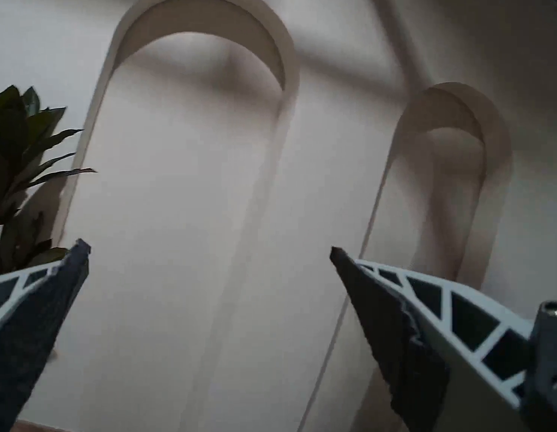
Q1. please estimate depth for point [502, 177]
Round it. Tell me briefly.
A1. 2.0 m, roughly.

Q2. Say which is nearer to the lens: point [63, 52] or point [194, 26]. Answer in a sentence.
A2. Point [63, 52] is the nearer one.

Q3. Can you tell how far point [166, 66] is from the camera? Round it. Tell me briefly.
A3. Looks like 1.5 m.

